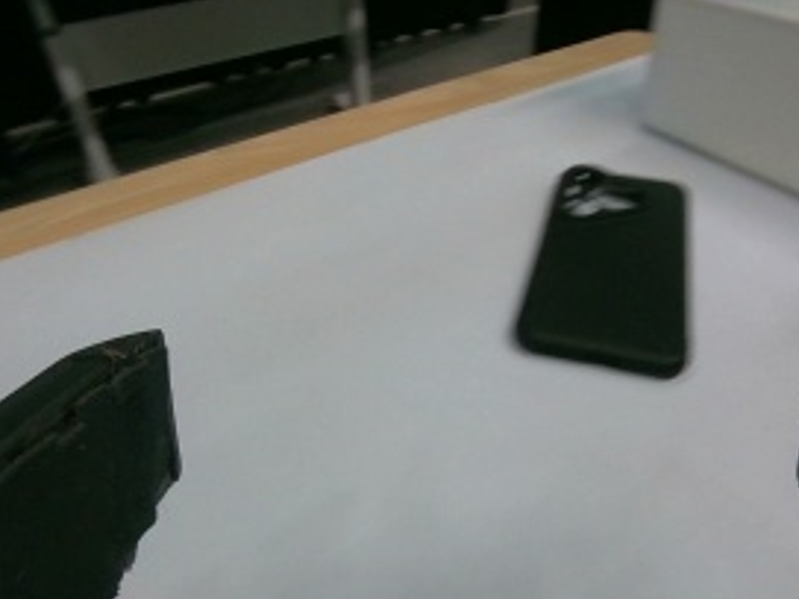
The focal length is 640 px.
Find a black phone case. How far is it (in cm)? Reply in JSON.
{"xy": [606, 271], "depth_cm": 31.7}
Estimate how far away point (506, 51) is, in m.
2.357
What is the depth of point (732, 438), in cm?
25.2
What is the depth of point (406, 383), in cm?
27.6
